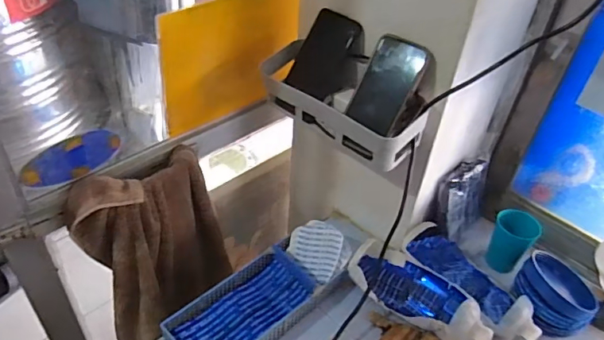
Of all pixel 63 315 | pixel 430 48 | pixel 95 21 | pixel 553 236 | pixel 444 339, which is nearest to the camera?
pixel 430 48

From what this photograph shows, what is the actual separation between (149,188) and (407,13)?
45.1 centimetres

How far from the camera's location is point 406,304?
2.573 feet

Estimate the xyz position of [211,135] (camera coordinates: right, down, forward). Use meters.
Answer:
(-0.156, -0.060, 0.824)

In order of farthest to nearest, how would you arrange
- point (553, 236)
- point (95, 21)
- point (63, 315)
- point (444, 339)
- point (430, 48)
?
point (95, 21) → point (553, 236) → point (63, 315) → point (444, 339) → point (430, 48)

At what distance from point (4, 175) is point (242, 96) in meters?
0.376

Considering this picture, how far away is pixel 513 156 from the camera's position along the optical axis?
34.89 inches

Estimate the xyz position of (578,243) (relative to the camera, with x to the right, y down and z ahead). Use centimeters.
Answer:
(49.7, 13.2, 85.9)

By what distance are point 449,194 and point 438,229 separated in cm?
8.2

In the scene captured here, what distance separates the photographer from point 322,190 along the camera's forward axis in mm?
982

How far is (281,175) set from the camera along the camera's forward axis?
1.055 metres

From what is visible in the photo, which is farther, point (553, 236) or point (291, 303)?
point (553, 236)

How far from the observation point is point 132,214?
2.357 feet

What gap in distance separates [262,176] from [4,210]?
507 millimetres

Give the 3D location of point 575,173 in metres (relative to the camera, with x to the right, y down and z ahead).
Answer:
(0.481, 0.006, 0.840)

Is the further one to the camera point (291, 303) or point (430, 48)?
point (291, 303)

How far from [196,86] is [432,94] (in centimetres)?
34.9

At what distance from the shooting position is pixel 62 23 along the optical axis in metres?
1.574

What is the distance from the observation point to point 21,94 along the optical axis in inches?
62.15

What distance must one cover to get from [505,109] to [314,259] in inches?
16.92

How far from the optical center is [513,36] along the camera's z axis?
29.05 inches

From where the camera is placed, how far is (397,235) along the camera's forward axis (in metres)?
0.838

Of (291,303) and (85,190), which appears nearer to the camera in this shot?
(85,190)
